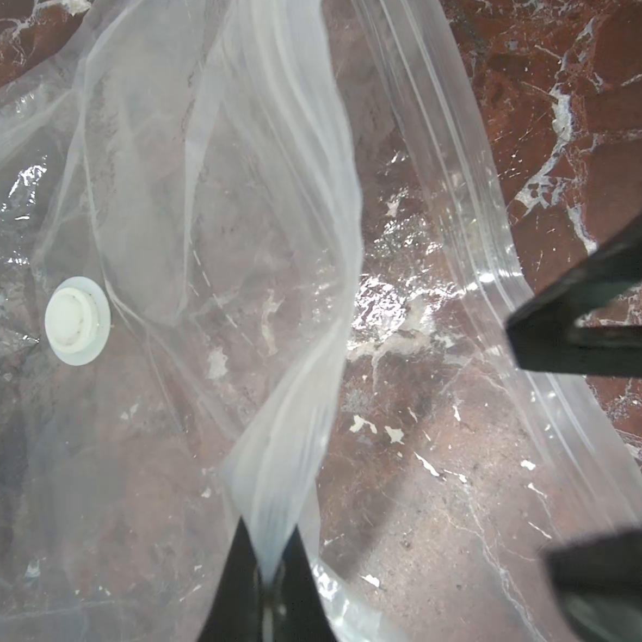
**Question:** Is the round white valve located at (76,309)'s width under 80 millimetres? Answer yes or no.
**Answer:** Yes

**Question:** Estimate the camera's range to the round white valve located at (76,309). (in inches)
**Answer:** 9.9 inches

